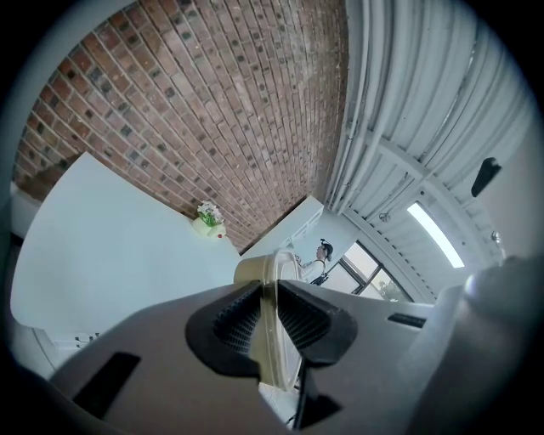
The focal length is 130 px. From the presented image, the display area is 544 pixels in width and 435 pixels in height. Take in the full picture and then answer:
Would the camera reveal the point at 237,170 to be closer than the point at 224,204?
Yes

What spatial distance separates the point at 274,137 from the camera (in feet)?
2.55

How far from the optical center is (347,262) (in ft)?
7.78

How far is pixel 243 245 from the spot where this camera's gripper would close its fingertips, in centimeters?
152.5

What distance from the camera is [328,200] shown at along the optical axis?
8.198 feet

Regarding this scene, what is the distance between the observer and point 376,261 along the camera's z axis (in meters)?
2.22

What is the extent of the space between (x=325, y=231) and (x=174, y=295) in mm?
2610

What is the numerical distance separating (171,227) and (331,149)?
68.08 inches

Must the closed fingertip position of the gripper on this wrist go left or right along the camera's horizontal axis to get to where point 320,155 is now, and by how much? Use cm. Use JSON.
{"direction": "right", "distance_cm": 53.8}

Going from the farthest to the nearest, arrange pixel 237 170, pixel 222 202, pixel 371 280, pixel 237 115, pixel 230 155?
1. pixel 371 280
2. pixel 222 202
3. pixel 237 170
4. pixel 230 155
5. pixel 237 115

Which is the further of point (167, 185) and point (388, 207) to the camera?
point (388, 207)

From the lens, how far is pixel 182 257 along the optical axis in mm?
448

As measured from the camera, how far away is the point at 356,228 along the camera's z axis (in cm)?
239.9

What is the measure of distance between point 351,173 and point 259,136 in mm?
1469

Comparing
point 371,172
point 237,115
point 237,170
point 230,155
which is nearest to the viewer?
point 237,115

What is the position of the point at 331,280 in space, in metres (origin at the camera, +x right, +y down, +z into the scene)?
(1.250, 1.306, 2.328)

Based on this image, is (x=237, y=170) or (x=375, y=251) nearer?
(x=237, y=170)

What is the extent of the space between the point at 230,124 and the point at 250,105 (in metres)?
0.14

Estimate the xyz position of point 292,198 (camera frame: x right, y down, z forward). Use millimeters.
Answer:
(271, -237, 1565)

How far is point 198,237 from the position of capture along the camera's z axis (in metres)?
0.68

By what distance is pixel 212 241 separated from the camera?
819mm

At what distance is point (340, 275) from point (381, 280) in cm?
95.6

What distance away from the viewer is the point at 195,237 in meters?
0.66

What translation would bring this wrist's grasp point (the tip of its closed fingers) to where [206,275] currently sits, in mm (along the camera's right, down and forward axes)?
(-294, 208, 399)

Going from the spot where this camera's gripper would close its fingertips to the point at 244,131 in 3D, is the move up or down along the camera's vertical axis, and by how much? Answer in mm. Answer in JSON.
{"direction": "up", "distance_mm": 531}

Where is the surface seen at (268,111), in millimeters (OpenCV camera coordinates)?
(-16, -609, 613)

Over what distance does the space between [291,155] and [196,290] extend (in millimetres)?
1095
